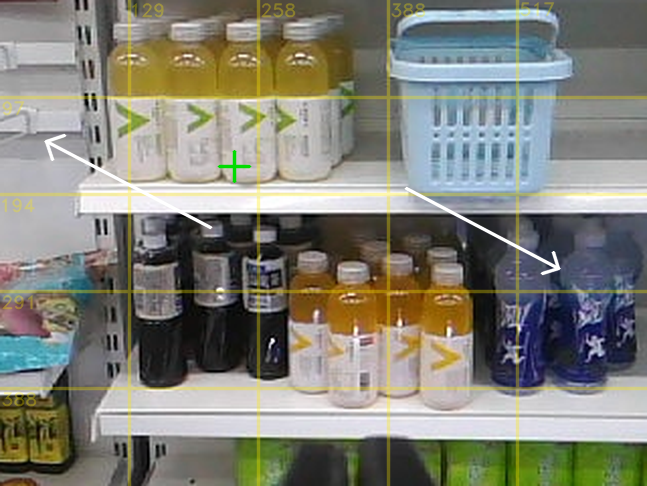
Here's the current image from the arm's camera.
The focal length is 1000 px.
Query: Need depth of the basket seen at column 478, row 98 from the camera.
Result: Approximately 3.5 ft.
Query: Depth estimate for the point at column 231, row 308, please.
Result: Approximately 4.5 ft.
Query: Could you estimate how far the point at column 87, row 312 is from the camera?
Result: Approximately 4.8 ft.
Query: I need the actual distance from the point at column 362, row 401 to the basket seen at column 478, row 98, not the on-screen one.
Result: Approximately 1.4 ft.
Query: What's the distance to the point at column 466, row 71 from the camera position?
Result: Approximately 3.4 ft.
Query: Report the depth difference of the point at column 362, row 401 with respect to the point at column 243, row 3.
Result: Approximately -0.7 ft.
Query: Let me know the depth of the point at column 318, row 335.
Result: Approximately 4.2 ft.
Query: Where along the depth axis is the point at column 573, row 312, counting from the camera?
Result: Approximately 4.2 ft.
